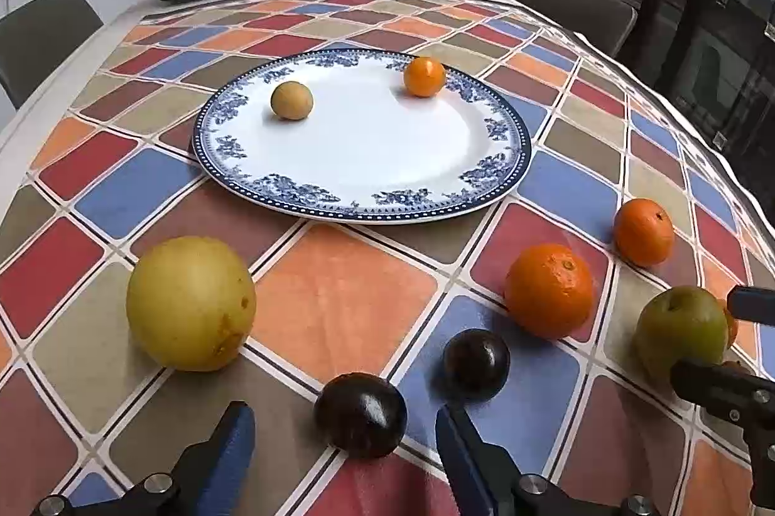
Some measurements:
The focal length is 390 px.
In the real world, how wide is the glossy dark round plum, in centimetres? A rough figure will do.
3 cm
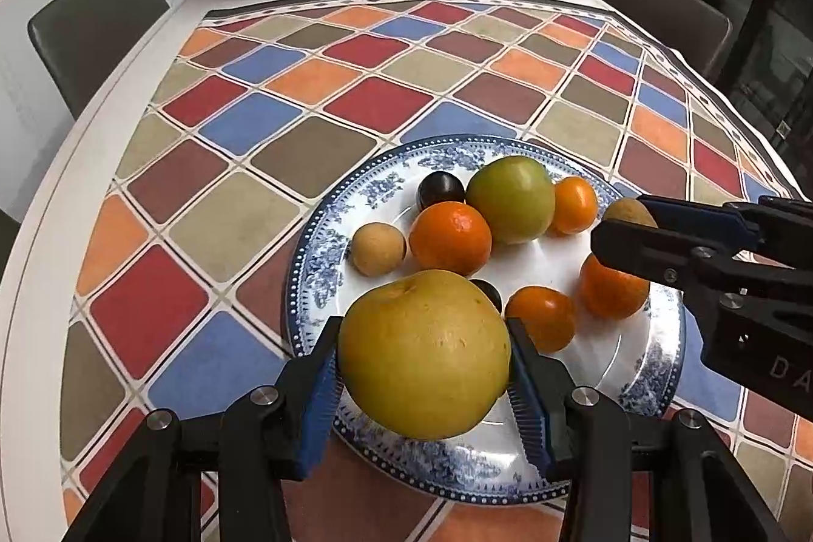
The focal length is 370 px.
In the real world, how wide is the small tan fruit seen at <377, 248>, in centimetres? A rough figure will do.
3 cm
